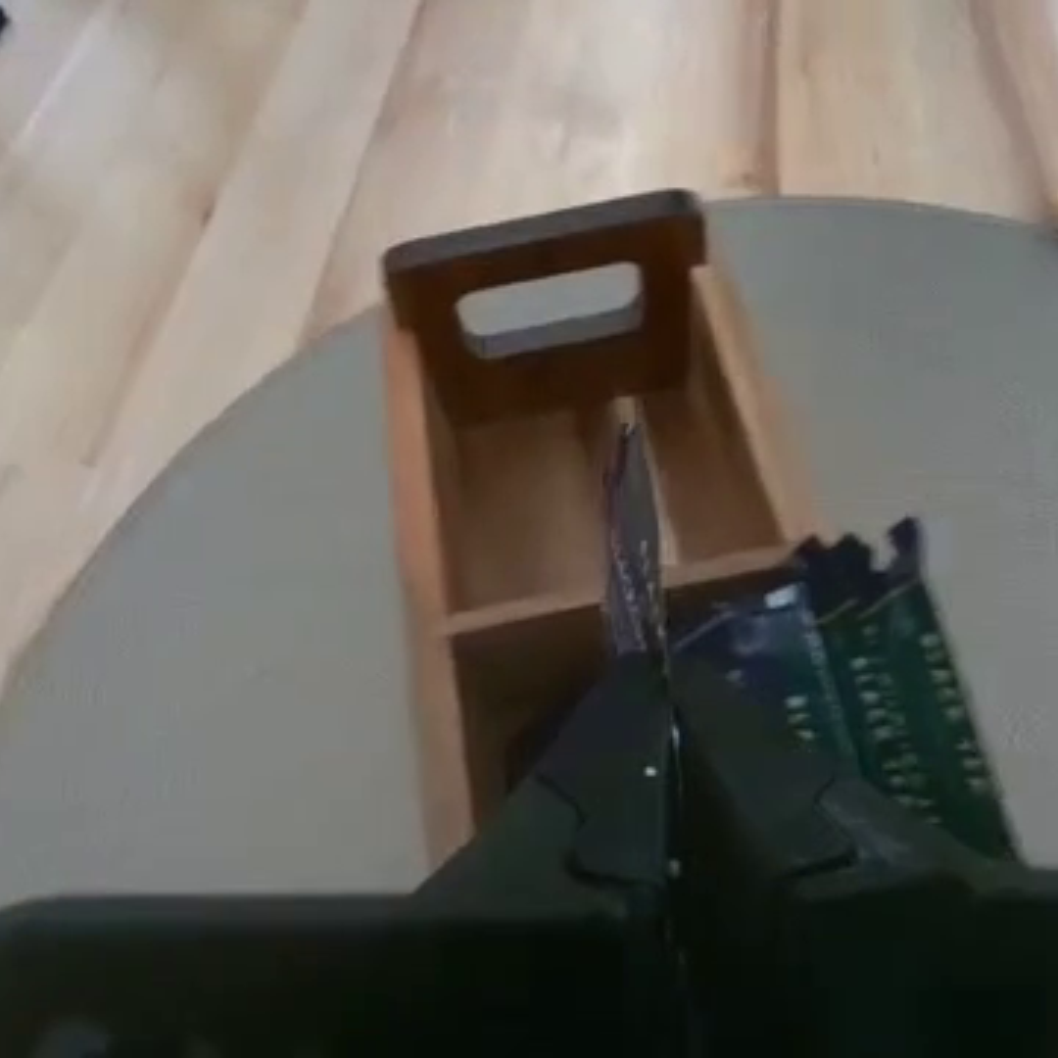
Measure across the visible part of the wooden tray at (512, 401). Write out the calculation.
Real size: about 7.6 cm
Edge pixels: (399, 540), (802, 498)
Size in pixels = sqrt((802 - 399)^2 + (540 - 498)^2) = 405 px
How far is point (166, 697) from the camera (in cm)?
22.1
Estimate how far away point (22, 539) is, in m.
0.251
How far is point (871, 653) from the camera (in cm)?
13.9
